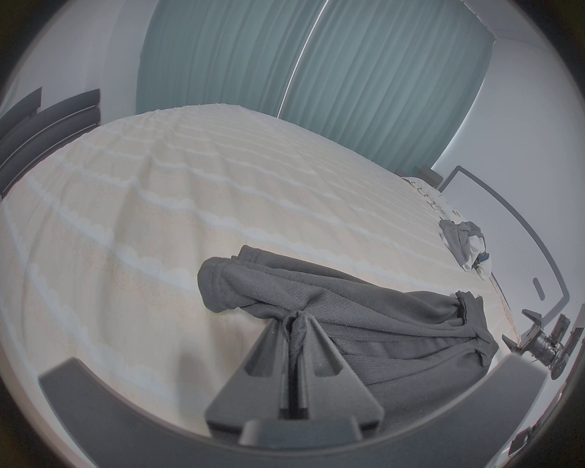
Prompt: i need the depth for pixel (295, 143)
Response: 0.515m

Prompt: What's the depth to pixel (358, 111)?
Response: 1.100m

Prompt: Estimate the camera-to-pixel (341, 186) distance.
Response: 0.362m

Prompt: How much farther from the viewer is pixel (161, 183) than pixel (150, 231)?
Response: 0.043m

